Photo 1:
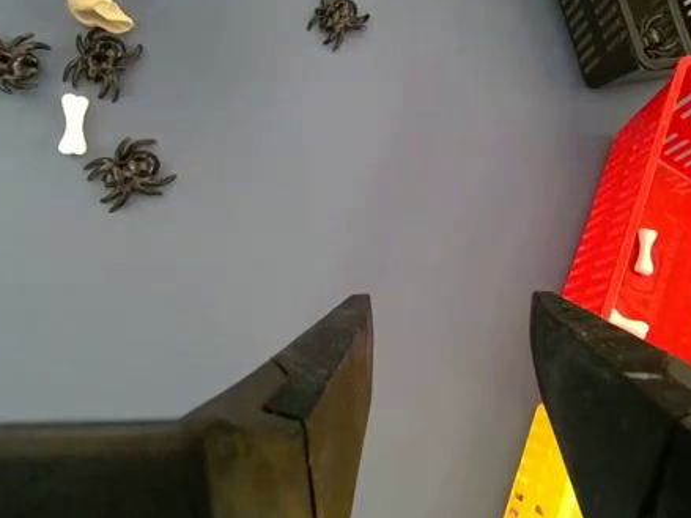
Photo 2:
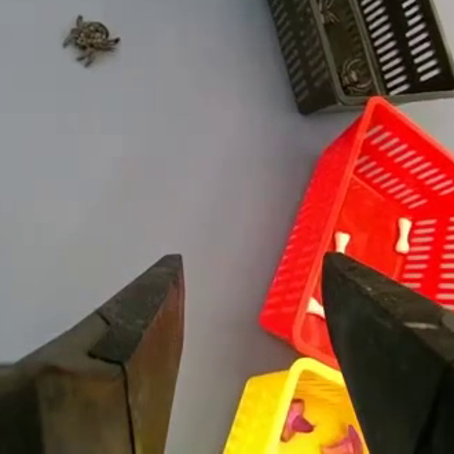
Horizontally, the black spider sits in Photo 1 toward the left.
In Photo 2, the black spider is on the left.
